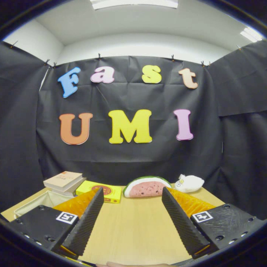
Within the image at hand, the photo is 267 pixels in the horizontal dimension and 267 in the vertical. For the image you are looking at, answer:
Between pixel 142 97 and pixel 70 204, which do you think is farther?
pixel 142 97

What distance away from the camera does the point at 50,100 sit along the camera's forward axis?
1007 millimetres

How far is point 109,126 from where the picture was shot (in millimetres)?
1000

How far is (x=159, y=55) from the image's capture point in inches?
42.26

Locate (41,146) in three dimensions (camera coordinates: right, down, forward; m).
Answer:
(-0.922, 0.144, 0.920)

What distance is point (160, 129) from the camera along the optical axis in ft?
3.258

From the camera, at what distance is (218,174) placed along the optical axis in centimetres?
93.2

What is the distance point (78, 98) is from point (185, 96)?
103.1 cm

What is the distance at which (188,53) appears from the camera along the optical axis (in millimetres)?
1079

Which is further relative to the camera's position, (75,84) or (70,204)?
(75,84)

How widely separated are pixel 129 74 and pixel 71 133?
0.847 m

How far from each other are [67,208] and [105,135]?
934 mm

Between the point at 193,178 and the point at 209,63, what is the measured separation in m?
1.541

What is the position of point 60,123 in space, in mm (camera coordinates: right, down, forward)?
(-712, -113, 1002)

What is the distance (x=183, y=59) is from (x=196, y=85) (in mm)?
455

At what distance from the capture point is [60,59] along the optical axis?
1.113 meters

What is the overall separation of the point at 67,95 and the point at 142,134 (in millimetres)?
897

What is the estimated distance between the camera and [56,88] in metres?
1.045

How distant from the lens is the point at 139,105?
1.011 m

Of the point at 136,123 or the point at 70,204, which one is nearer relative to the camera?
the point at 70,204

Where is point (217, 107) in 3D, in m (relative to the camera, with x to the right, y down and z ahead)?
(0.865, -0.317, 0.984)
